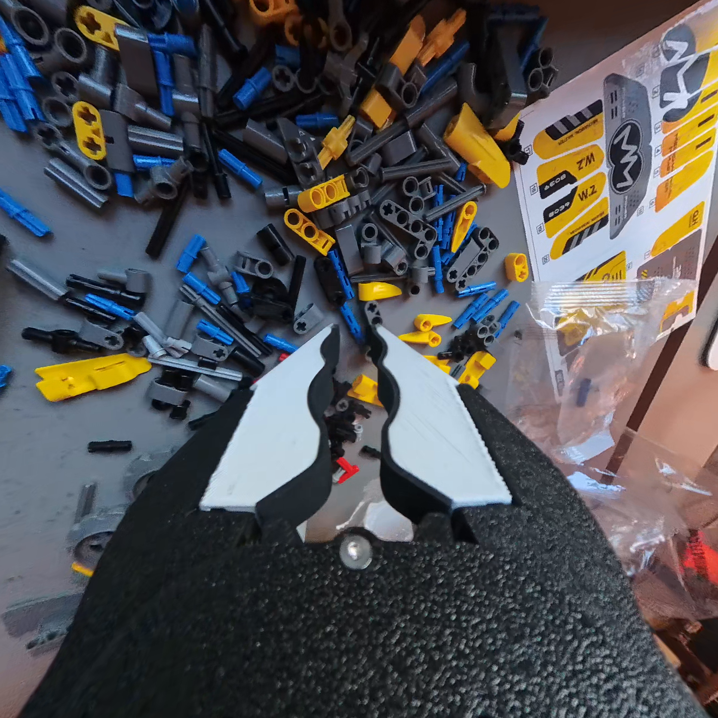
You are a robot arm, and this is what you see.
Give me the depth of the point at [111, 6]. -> 8.9 cm
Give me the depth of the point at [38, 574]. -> 16.4 cm
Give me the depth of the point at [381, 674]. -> 3.9 cm
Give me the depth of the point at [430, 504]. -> 6.7 cm
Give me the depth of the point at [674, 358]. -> 25.0 cm
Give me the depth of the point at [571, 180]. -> 15.8 cm
